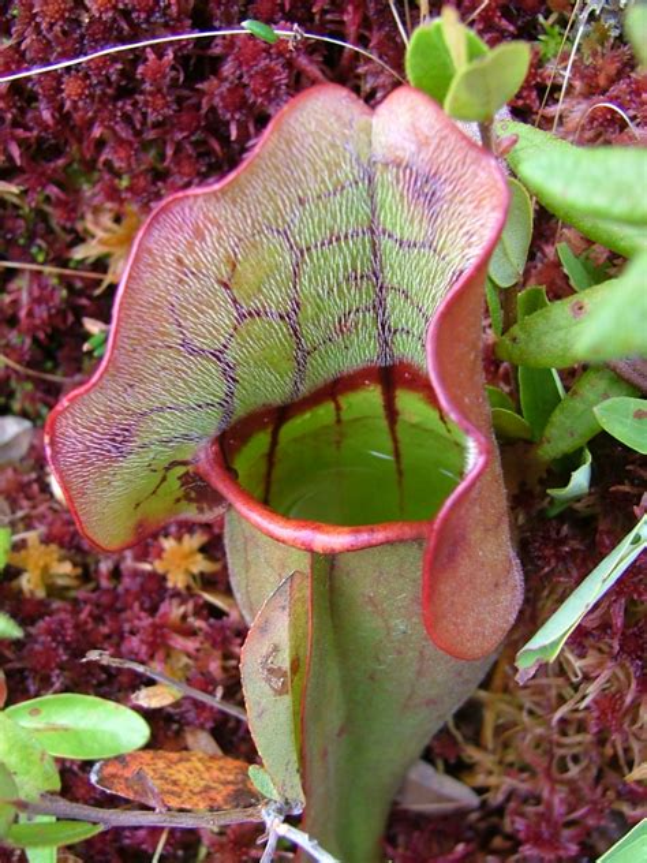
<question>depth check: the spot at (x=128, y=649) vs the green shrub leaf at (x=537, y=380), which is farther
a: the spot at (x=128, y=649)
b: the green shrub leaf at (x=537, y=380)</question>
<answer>a: the spot at (x=128, y=649)</answer>
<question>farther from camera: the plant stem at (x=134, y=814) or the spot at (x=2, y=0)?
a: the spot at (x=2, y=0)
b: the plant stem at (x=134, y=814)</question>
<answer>a: the spot at (x=2, y=0)</answer>
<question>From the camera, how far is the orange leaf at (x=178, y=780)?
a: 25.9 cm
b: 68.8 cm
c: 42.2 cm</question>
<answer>a: 25.9 cm</answer>
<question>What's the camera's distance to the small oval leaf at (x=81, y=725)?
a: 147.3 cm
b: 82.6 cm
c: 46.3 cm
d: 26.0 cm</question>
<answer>d: 26.0 cm</answer>
